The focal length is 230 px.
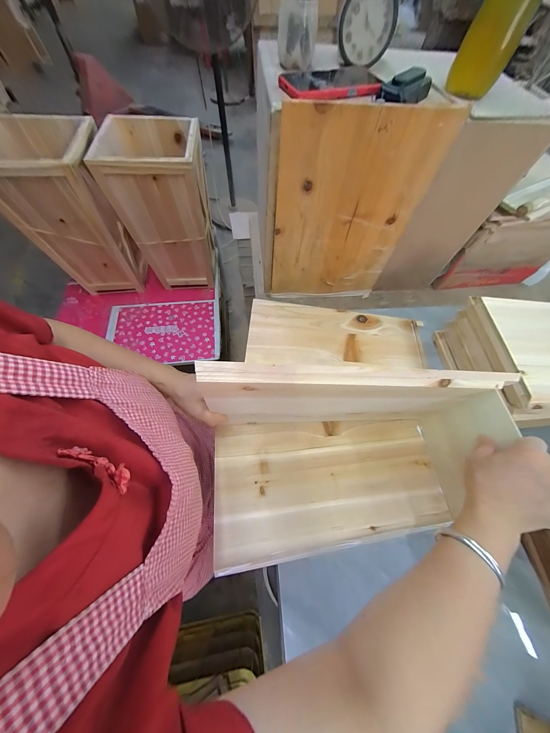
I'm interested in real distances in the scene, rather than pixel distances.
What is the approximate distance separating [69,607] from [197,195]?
808 millimetres

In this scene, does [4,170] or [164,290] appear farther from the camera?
[164,290]

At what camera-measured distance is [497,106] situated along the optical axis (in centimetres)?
40.5

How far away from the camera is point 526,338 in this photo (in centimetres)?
44.6

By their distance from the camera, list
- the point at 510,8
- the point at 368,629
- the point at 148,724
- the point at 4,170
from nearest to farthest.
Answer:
the point at 148,724, the point at 368,629, the point at 510,8, the point at 4,170

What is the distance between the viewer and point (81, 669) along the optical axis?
0.413 feet

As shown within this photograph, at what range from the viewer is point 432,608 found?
205 mm

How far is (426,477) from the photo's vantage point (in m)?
0.442

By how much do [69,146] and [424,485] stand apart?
1.193 meters

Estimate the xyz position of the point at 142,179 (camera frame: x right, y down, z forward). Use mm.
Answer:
(-341, -481, 598)

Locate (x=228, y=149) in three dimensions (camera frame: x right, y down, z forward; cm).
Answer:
(-42.0, -195.9, 209.9)

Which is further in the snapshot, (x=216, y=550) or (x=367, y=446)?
(x=367, y=446)

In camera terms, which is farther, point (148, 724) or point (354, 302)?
point (354, 302)

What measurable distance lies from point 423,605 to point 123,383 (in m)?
0.365

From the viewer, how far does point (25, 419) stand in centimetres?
16.4

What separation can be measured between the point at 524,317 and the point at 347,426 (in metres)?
0.419

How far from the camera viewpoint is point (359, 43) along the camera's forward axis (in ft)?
1.333

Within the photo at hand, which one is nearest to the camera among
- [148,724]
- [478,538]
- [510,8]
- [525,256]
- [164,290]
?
[148,724]

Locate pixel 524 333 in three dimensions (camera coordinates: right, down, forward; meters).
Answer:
(0.485, -0.065, 0.452)

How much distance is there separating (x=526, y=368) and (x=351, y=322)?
328 millimetres

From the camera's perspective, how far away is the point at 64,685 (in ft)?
0.387

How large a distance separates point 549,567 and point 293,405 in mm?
502

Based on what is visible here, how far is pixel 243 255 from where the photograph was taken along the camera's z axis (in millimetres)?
999
